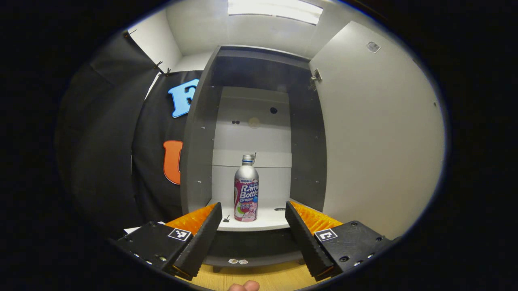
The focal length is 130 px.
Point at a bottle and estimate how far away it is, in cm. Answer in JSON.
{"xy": [247, 176], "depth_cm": 28.8}
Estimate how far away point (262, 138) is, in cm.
56.3
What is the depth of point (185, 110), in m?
0.722
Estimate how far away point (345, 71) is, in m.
0.223
